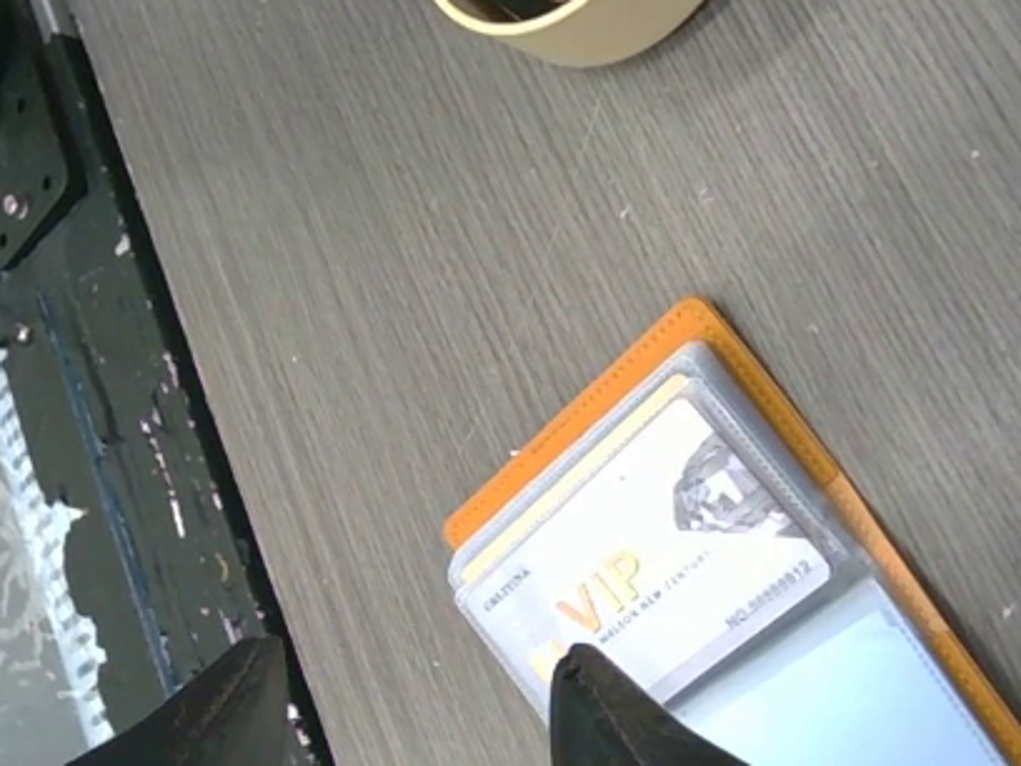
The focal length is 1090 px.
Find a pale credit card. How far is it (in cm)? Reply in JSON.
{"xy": [669, 559], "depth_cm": 26.2}
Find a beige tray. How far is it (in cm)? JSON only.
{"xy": [589, 38], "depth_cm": 25.9}
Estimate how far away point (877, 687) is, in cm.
23.9
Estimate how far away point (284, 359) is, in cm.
37.3
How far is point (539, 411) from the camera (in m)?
0.307
